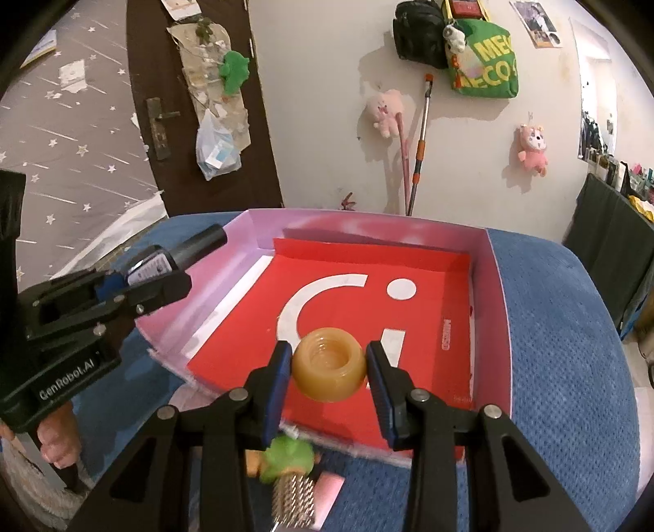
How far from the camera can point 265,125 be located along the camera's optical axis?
122.2cm

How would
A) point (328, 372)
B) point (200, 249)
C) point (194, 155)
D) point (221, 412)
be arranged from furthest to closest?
point (194, 155) > point (200, 249) > point (328, 372) > point (221, 412)

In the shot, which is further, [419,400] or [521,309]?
[521,309]

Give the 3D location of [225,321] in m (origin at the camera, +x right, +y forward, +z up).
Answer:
(-0.117, 0.269, -0.043)

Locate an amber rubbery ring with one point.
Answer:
(329, 368)

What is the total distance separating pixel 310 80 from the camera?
98.8 centimetres

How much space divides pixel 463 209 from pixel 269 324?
1300 millimetres

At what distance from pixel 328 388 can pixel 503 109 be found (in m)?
1.359

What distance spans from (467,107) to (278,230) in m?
1.151

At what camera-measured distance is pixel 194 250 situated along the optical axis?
14.3cm

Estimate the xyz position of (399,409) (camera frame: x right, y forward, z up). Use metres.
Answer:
(0.022, 0.070, -0.039)

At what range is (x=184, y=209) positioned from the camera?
0.861m

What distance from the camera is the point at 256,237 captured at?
0.368 metres

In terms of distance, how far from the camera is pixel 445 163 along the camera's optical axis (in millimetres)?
1064

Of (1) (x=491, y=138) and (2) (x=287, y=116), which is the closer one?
(1) (x=491, y=138)

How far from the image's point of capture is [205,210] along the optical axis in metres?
0.973

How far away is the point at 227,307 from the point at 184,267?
6.20 inches

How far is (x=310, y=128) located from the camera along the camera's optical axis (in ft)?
3.926
